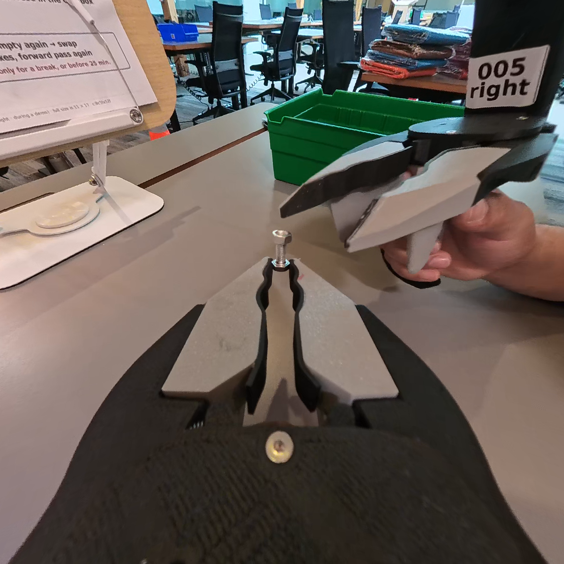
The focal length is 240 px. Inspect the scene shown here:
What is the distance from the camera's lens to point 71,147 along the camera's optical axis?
23.3cm

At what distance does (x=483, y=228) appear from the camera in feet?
0.503

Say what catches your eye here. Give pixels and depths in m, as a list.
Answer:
- silver bolt [281, 244]: 0.126 m
- small hex nut [281, 266]: 0.133 m
- grey table [213, 244]: 0.309 m

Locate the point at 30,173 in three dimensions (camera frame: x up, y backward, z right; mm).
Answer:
(938, -2039, -2165)

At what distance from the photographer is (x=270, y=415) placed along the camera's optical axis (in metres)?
0.179

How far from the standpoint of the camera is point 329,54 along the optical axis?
173.5 cm

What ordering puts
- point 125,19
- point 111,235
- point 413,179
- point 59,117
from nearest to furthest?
point 413,179, point 59,117, point 125,19, point 111,235

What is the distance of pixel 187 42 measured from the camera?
212.8 centimetres

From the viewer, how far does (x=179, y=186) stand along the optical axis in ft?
1.340

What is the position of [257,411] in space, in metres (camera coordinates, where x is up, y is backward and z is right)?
(-0.099, -0.181, -0.019)

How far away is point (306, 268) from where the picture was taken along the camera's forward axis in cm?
12.0

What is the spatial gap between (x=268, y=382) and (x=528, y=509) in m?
0.180

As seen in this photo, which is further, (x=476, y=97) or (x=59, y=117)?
(x=59, y=117)

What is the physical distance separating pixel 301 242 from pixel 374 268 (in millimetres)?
97

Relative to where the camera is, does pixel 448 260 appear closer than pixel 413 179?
No

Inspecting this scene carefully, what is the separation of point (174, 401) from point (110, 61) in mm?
337

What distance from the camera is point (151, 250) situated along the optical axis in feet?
0.980

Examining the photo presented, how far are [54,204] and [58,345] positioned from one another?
24.8cm
